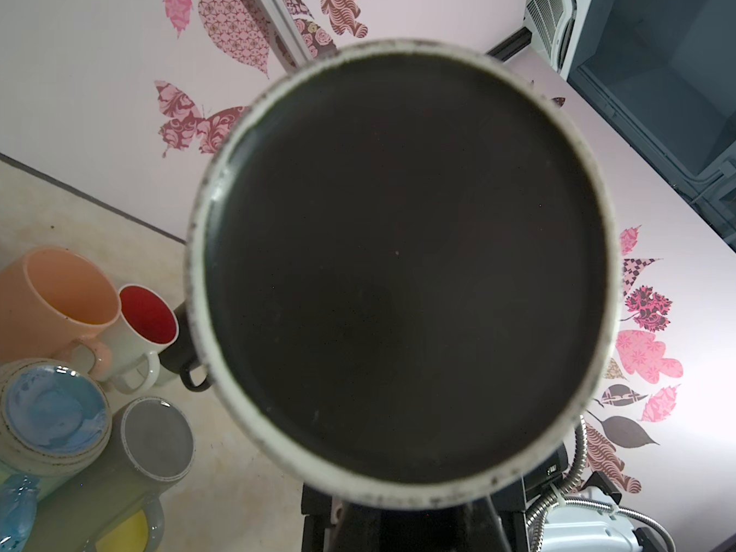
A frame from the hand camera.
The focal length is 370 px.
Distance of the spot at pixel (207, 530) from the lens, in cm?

The camera is 48.1 cm from the spot at pixel (207, 530).

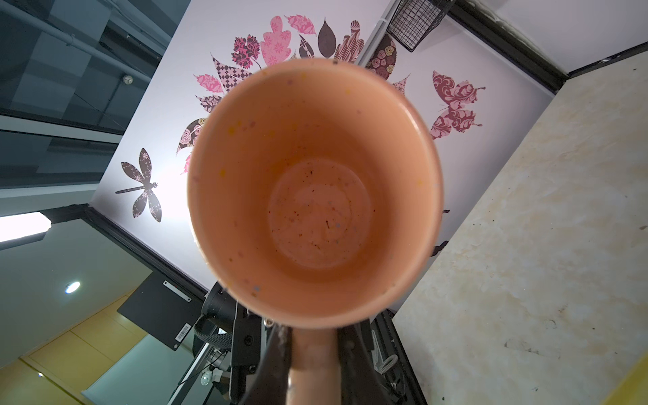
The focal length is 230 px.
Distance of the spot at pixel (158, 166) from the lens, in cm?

The camera is 69.2 cm from the spot at pixel (158, 166).

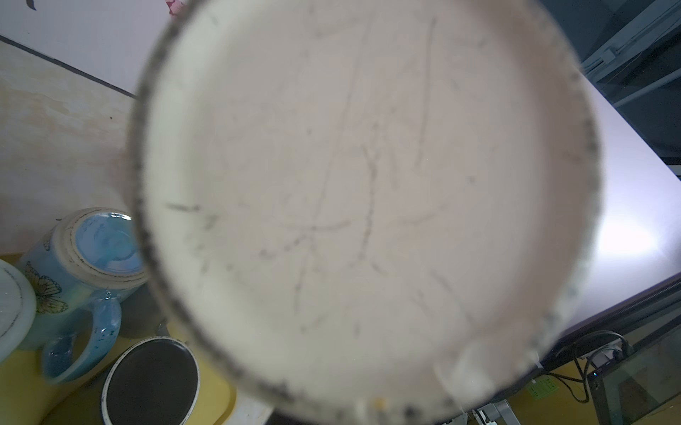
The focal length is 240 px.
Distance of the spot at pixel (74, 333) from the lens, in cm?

The camera is 22.9 cm from the spot at pixel (74, 333).

